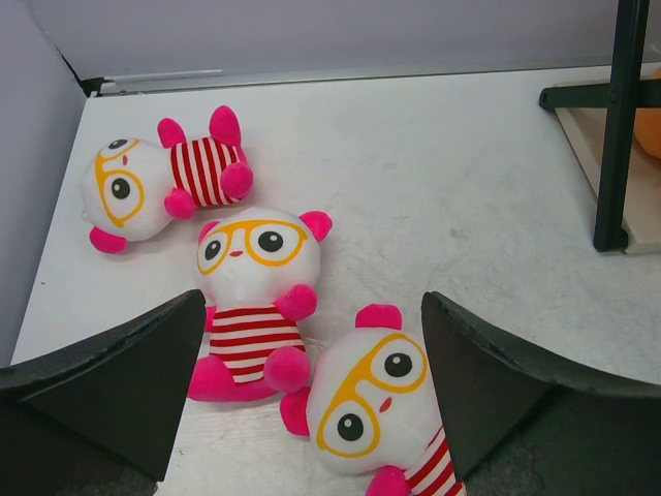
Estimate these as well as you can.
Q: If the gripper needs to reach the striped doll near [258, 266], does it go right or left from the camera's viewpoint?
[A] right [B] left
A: [B]
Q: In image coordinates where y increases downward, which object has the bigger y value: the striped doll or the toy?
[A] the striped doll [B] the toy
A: [A]
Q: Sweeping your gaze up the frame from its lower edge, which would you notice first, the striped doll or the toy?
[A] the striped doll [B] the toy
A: [A]
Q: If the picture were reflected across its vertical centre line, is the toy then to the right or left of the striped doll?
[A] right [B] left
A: [A]
